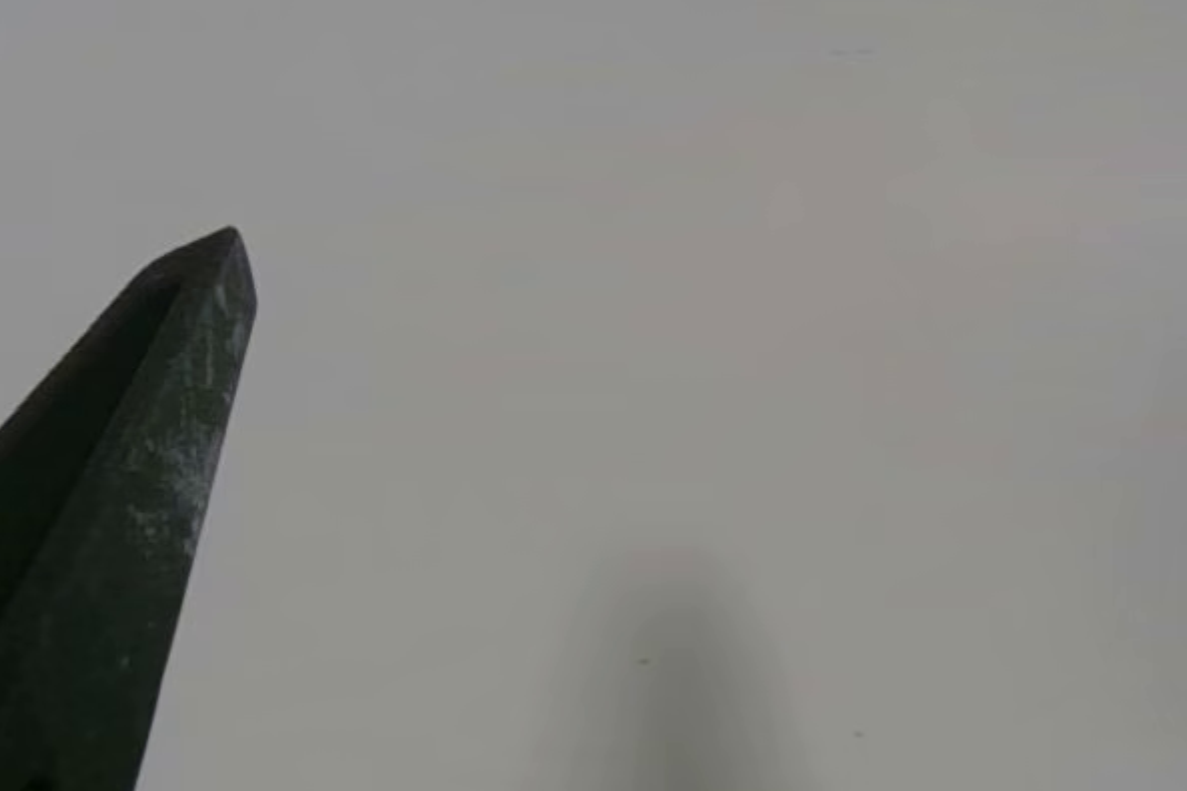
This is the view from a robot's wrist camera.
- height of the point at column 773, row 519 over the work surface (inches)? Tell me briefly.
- Its height is 0.0 inches.
